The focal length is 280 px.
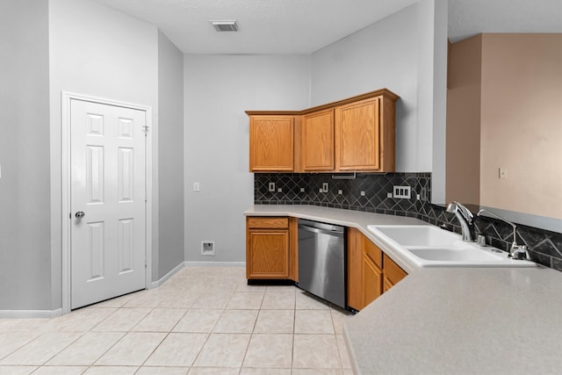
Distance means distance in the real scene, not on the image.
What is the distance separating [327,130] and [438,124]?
44.7 inches

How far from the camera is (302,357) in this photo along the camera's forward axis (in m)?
1.92

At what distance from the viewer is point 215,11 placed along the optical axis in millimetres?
2914

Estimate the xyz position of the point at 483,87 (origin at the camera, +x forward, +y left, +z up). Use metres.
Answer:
(1.67, -1.21, 0.60)

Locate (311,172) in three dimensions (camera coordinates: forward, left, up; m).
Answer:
(3.53, -0.38, 0.19)

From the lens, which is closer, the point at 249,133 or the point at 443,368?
the point at 443,368

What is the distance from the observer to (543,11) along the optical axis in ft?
4.15

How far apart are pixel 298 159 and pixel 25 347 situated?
9.78ft

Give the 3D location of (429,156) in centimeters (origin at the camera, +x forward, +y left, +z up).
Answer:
(251, -133, 28)

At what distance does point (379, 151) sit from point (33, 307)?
347 centimetres

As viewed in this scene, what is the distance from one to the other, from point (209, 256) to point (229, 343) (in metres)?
1.99

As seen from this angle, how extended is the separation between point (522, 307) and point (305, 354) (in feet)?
5.02

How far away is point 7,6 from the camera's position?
2416 millimetres

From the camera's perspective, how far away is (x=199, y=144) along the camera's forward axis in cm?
394

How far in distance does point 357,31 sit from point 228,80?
178 centimetres

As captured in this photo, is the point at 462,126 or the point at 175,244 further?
the point at 175,244

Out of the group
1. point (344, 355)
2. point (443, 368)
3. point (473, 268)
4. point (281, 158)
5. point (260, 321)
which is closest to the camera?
point (443, 368)

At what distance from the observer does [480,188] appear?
1720 mm

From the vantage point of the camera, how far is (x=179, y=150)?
380 centimetres

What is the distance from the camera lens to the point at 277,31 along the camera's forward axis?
3.29m

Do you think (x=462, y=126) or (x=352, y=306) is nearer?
(x=462, y=126)

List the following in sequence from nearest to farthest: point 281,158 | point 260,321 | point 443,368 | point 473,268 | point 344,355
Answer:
point 443,368 < point 473,268 < point 344,355 < point 260,321 < point 281,158

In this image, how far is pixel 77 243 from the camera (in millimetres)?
2666
